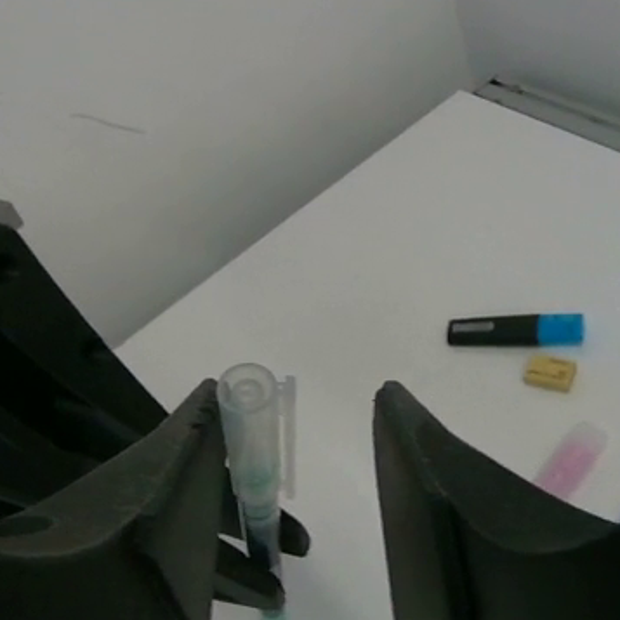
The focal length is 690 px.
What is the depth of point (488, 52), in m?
0.843
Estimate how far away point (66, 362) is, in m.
0.180
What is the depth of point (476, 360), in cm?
54.1
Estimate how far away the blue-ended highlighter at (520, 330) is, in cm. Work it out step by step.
True size ~ 10.3 cm
Edges: (448, 330), (584, 330)
Size in pixels = 584 - 448 = 136 px
Distance = focal length * true size / size in pixels = 690 * 10.3 / 136 = 52.3 cm
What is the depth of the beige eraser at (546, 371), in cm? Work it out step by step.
True size ~ 3.4 cm
Edges: (527, 367), (574, 378)
Size in pixels = sqrt((574 - 527)**2 + (378 - 367)**2) = 48 px
Distance = focal length * true size / size in pixels = 690 * 3.4 / 48 = 48.9 cm
